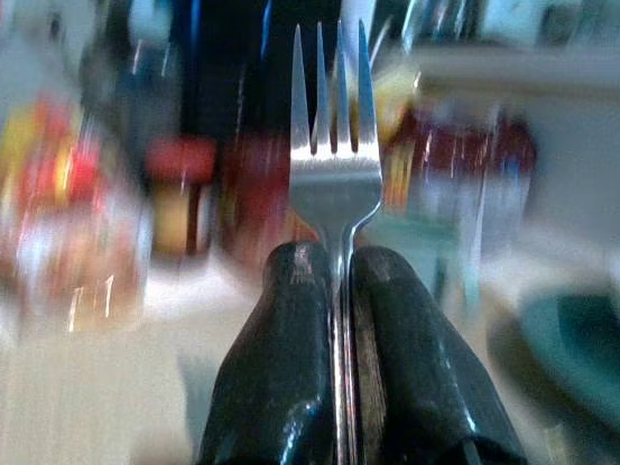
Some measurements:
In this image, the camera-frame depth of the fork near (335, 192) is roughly 11.8cm.
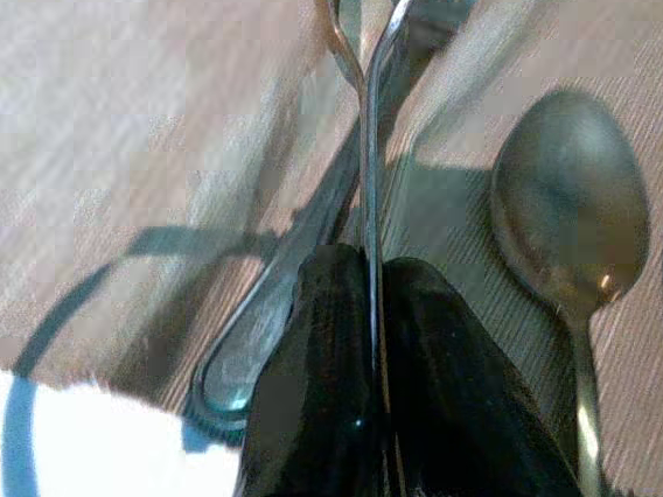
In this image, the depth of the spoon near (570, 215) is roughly 11.3cm.
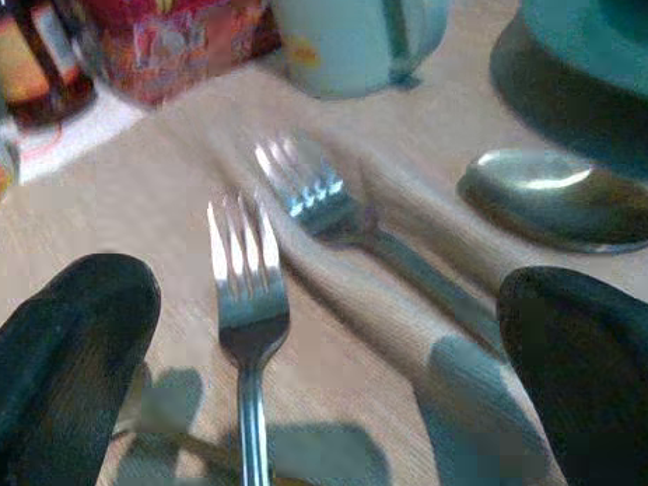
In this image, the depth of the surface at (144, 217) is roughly 26.0cm.
